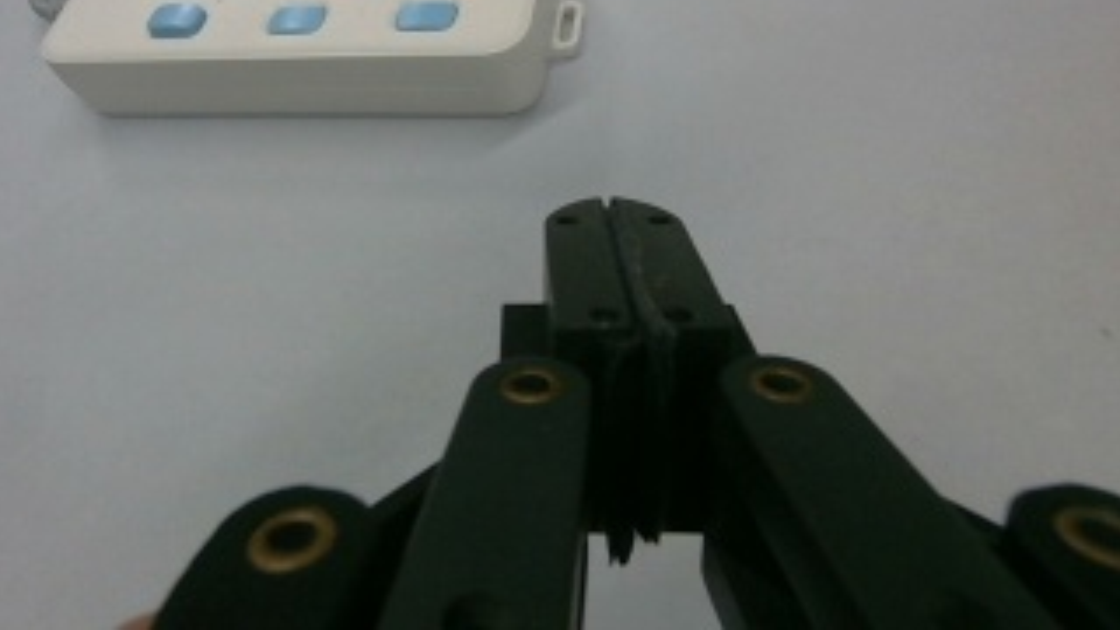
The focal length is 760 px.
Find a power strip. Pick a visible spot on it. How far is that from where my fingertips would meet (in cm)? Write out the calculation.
Where the fingertips would meet: at (610, 261), depth ≈ 11.4 cm
Power strip: at (369, 8), depth ≈ 23.0 cm
Ahead = object depth - fingertip depth = 23.0 - 11.4 = 11.6 cm
Right of the fingertips ≈ -6.3 cm
Down from the fingertips ≈ -6.9 cm
Total distance = √(ahead² + right² + down²) = √(11.6² + (-6.3)² + (-6.9)²) = 14.9 cm
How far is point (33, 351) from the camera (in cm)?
21.7
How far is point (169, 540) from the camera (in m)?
0.18
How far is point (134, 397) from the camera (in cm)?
20.4
